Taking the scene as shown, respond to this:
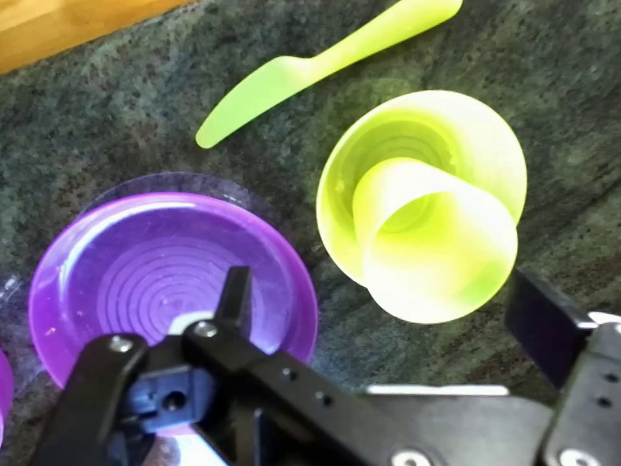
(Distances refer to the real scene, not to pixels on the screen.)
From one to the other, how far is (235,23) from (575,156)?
0.768ft

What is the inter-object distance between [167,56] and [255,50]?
5.0cm

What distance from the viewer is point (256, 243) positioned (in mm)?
312

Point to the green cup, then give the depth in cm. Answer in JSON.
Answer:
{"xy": [440, 259], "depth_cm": 29.2}

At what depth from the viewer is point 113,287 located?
1.019ft

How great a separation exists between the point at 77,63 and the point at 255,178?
0.395 ft

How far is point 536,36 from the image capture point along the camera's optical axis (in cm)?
29.1

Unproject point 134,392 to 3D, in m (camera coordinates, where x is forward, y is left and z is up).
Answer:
(0.094, 0.035, -0.032)

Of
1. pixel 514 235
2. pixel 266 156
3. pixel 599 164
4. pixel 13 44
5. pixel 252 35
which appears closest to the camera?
pixel 514 235

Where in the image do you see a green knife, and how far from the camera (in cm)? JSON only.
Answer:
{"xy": [292, 77], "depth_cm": 27.7}

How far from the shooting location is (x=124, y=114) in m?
0.275

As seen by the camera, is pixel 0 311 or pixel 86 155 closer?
pixel 86 155

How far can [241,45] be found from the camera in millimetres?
270

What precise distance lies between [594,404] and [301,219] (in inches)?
9.43

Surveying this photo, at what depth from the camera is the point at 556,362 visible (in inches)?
5.26

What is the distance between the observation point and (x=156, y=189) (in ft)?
0.966

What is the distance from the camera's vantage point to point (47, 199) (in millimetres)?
288

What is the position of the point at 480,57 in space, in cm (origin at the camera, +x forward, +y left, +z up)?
(29.1, -10.2, 10.6)

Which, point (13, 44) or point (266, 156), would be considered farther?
point (13, 44)

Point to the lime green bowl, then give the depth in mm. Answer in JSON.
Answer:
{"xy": [422, 114], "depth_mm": 290}
